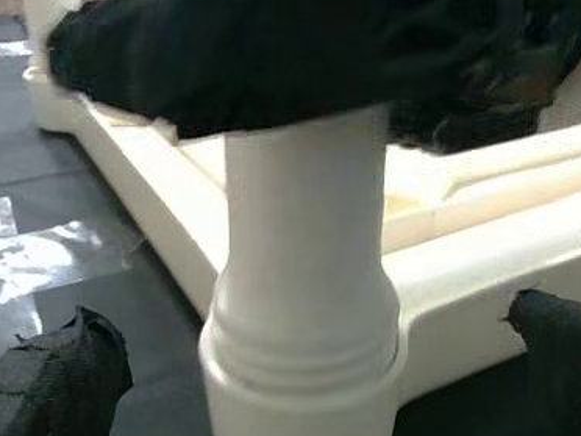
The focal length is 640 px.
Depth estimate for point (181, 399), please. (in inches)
It's roughly 7.7 inches from the lens.

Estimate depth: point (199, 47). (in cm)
8.4 centimeters, roughly.

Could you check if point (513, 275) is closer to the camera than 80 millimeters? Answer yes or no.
No

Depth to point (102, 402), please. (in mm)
The depth is 91 millimeters.

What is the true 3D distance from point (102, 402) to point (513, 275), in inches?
Roughly 4.6 inches in a straight line.

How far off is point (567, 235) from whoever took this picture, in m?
Approximately 0.183 meters.

